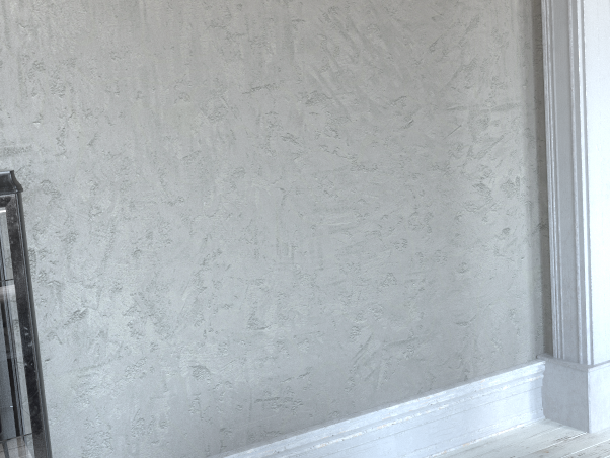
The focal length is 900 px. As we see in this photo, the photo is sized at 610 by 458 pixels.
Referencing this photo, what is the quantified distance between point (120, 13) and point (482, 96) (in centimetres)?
170

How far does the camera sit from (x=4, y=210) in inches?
90.5

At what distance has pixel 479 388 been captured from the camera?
4.05m

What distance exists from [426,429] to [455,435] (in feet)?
0.59

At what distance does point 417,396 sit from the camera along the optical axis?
3880mm

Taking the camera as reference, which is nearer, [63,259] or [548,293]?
[63,259]

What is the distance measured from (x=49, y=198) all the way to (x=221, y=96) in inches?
28.9

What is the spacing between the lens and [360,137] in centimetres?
364

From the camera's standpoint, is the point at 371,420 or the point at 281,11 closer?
the point at 281,11

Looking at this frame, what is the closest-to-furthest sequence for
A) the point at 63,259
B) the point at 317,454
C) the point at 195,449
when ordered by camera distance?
the point at 63,259 < the point at 195,449 < the point at 317,454

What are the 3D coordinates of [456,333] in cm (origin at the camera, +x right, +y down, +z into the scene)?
(67, 47, 401)

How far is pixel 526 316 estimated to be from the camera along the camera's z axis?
4233mm

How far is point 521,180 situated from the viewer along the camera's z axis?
163 inches

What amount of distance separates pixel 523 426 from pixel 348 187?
151 cm

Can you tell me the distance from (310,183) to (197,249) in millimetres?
544

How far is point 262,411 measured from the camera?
3494 millimetres

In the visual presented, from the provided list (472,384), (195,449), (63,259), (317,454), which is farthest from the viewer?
(472,384)

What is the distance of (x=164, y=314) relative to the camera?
3237mm

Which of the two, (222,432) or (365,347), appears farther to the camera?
(365,347)

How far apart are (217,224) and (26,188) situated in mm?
712

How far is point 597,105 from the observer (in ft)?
13.0

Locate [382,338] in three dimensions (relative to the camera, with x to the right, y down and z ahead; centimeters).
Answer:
(33, 46, 378)

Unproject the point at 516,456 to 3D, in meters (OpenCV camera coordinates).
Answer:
(0.91, 0.98, 3.89)
